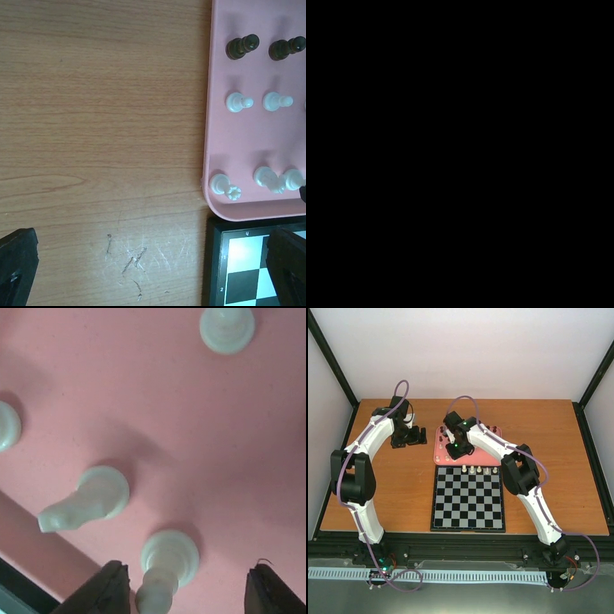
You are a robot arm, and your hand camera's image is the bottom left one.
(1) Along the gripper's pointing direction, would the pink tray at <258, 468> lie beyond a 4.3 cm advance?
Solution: no
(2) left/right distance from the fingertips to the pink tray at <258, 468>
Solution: 2 cm right
